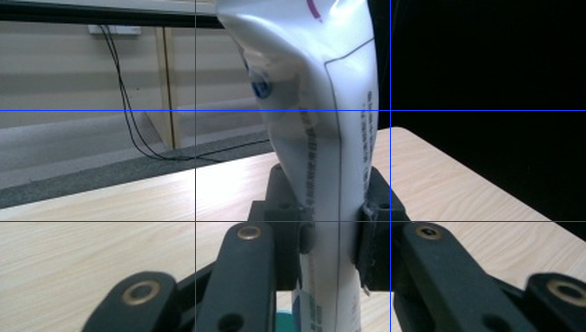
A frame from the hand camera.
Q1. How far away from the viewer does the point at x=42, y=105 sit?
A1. About 108.1 centimetres

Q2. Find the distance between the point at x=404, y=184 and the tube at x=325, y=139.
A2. About 47.6 centimetres

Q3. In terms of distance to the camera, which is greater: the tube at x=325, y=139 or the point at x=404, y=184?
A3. The point at x=404, y=184

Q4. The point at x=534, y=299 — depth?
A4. About 5.7 centimetres

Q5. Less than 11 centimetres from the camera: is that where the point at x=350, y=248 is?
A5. Yep

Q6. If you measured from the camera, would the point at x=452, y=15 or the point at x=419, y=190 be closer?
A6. The point at x=419, y=190

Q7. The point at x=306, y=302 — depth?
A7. About 9.5 centimetres

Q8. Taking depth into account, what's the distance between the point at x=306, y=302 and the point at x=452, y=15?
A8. About 115.3 centimetres

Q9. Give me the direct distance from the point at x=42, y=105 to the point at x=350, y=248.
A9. About 138.0 centimetres

